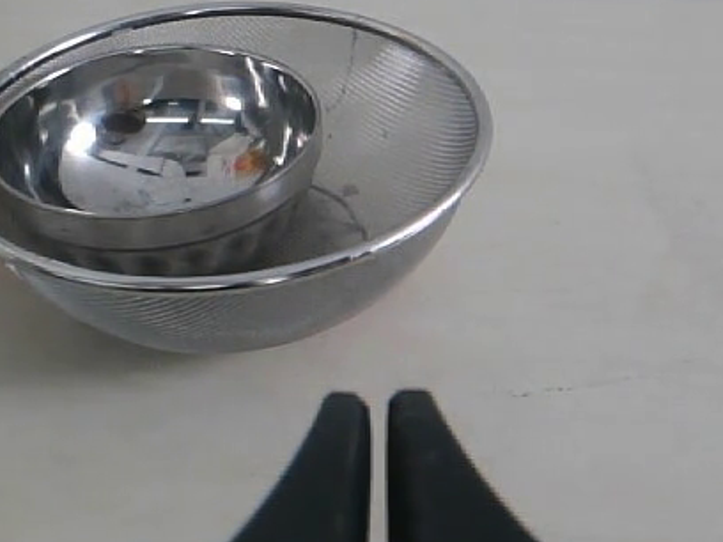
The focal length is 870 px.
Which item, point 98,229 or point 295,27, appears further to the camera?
point 295,27

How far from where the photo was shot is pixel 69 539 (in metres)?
0.303

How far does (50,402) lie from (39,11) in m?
0.386

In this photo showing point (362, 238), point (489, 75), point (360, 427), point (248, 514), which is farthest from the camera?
point (489, 75)

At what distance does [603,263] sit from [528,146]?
10.6 centimetres

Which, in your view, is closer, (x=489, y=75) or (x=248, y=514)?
(x=248, y=514)

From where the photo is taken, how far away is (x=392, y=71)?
1.396ft

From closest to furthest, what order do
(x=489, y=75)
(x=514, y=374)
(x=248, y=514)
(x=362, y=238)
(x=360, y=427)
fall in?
1. (x=360, y=427)
2. (x=248, y=514)
3. (x=514, y=374)
4. (x=362, y=238)
5. (x=489, y=75)

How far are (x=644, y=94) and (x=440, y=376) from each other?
0.899 feet

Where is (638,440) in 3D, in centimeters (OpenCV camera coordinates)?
(10.3, 6.3, 32.8)

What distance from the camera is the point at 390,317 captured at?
0.382 metres

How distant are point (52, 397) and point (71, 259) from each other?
0.057 metres

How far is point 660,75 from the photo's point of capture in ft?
1.804

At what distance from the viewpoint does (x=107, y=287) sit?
0.927 feet

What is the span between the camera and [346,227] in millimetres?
427

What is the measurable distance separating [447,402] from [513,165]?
177mm

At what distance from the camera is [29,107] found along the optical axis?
379 mm

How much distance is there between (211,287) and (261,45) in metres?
0.205

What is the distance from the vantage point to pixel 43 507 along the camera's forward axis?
31.3cm

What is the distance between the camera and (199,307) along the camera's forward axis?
28.9 centimetres

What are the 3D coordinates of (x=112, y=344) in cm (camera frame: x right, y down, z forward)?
(-10.4, 3.1, 37.3)

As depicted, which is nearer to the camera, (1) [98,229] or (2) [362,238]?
(1) [98,229]

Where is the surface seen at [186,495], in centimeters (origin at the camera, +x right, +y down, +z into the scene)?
(-6.1, 7.8, 31.5)
